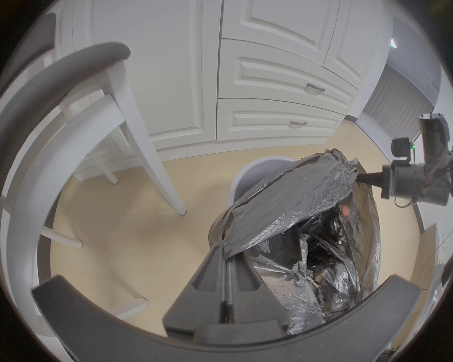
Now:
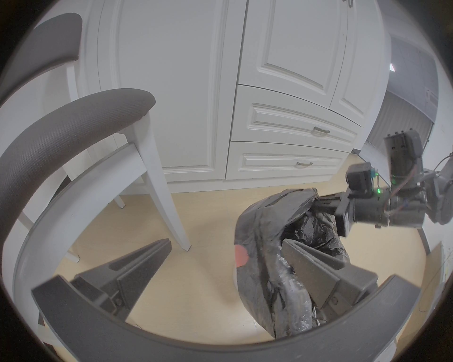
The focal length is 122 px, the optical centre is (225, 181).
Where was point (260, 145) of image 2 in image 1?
[250, 102]
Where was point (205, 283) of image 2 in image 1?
[204, 245]
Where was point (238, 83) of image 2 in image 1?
[222, 37]
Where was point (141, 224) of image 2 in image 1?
[136, 196]
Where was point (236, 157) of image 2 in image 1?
[226, 116]
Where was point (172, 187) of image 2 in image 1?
[162, 154]
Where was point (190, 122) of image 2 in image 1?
[173, 81]
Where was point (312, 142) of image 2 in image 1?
[306, 100]
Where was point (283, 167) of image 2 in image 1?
[276, 126]
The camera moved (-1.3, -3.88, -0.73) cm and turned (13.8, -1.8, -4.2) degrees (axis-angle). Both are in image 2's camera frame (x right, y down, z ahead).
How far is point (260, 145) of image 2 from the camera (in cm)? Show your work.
In image 1: (250, 102)
Lens distortion: too large to triangulate
Depth ≈ 44.2 cm
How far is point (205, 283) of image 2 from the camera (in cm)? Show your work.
In image 1: (204, 245)
Lens distortion: too large to triangulate
Depth ≈ 30.5 cm
